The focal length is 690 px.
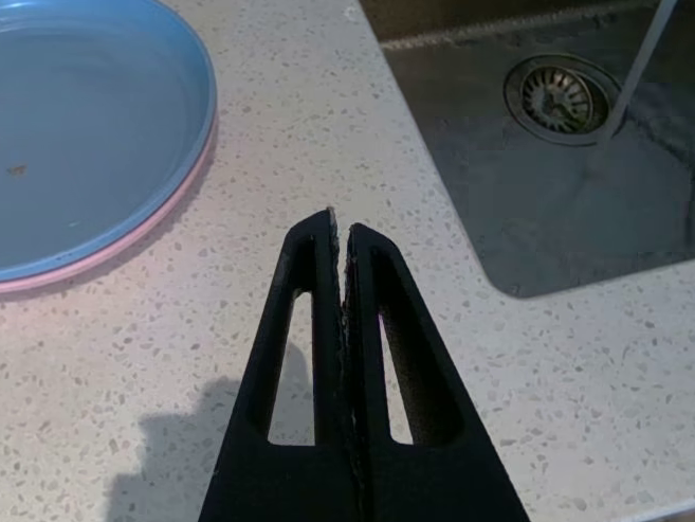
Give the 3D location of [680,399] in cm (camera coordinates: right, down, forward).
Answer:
(13.4, 5.7, 29.6)

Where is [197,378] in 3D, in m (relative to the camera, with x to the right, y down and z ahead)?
(-0.062, 0.049, 0.280)

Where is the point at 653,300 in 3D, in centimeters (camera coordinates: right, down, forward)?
(13.3, 1.8, 32.1)

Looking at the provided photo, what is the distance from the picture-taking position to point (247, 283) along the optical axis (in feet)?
0.999

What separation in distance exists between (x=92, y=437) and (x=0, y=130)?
16.0cm

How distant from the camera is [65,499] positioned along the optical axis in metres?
0.254

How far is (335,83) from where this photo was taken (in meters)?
0.378

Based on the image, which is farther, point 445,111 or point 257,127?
point 445,111

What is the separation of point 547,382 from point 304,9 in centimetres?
25.4

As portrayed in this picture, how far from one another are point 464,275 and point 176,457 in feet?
0.487

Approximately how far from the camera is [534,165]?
66.1cm

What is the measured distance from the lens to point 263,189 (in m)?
0.333

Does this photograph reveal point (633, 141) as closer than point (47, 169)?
No

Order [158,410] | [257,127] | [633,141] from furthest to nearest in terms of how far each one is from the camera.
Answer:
[633,141] > [257,127] > [158,410]

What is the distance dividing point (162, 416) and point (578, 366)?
173 mm

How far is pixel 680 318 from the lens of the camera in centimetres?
31.7

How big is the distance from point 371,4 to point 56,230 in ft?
1.472

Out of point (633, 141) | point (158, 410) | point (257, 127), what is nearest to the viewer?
point (158, 410)

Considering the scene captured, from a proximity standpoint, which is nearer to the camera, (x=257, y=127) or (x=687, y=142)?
(x=257, y=127)

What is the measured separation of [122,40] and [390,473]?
334mm

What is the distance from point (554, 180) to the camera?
25.75 inches

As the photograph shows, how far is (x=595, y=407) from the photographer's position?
0.290 m

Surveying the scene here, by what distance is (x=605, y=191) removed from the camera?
0.652 meters
